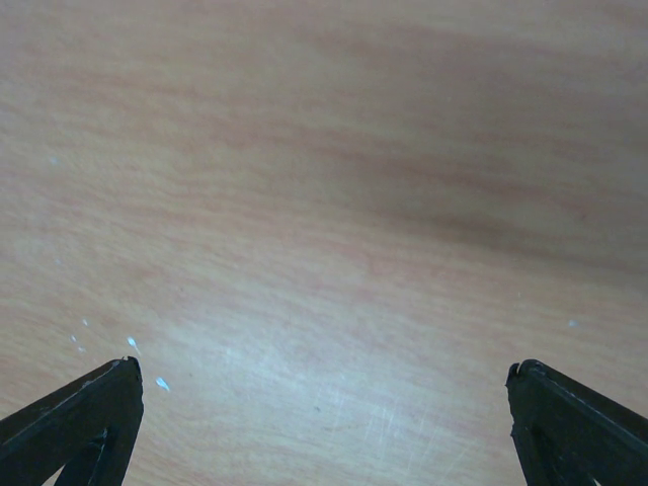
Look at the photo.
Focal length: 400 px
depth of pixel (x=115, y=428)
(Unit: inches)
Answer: 3.3
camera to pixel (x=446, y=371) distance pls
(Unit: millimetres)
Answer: 184
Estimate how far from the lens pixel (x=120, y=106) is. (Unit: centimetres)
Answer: 22.4
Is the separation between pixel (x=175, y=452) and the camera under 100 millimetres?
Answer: No
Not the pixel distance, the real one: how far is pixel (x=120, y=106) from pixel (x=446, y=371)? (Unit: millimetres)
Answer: 223
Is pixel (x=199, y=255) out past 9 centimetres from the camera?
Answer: Yes
